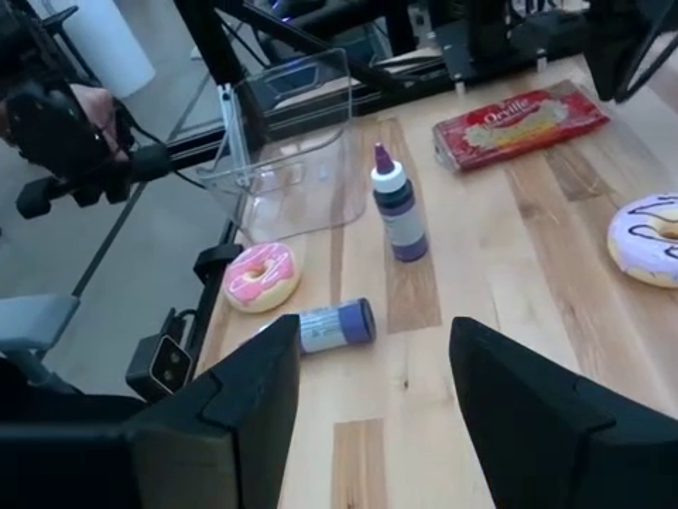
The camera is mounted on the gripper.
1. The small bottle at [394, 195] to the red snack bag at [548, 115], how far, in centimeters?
24.7 cm
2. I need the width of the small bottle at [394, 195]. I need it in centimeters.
3.3 cm
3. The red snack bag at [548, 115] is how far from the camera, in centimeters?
50.8 cm
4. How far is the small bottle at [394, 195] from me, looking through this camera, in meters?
0.390 m
